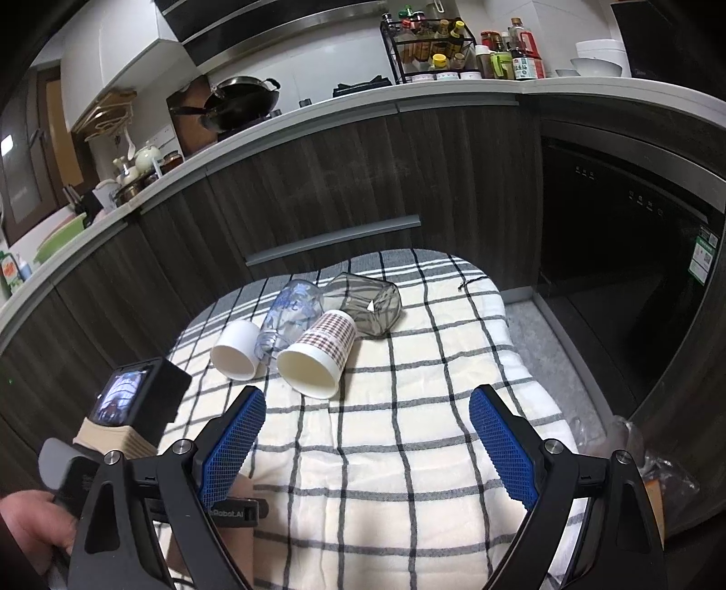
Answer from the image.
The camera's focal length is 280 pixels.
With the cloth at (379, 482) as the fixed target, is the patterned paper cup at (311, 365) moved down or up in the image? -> down
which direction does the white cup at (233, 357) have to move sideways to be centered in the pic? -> right
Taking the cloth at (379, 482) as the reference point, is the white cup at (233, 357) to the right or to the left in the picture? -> left
